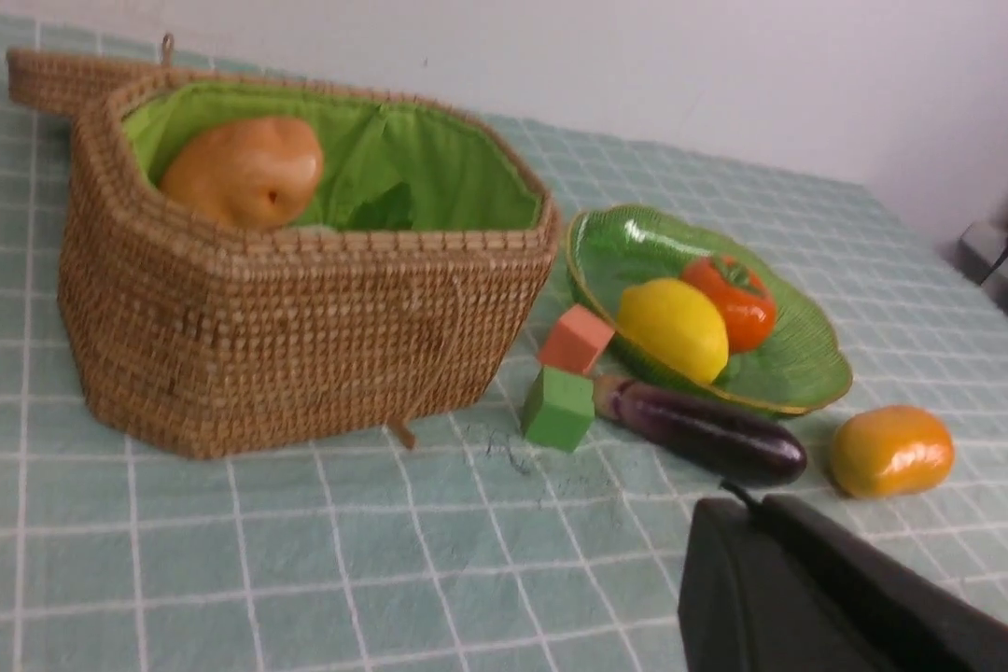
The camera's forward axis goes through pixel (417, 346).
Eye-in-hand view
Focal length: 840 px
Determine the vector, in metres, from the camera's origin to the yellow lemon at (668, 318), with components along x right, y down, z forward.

0.176, -0.019, 0.593

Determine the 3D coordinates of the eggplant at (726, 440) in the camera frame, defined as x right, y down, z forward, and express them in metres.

0.199, 0.061, 0.547

